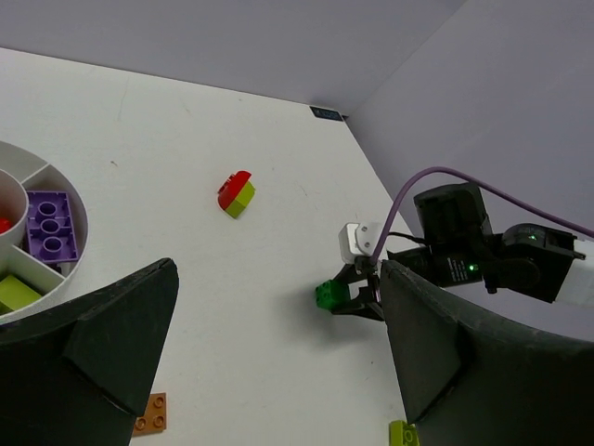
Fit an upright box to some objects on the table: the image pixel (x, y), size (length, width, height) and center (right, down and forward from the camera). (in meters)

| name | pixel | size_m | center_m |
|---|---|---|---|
| red and green block | [235, 195] | [0.059, 0.042, 0.032] | [-0.088, -0.043, 0.522] |

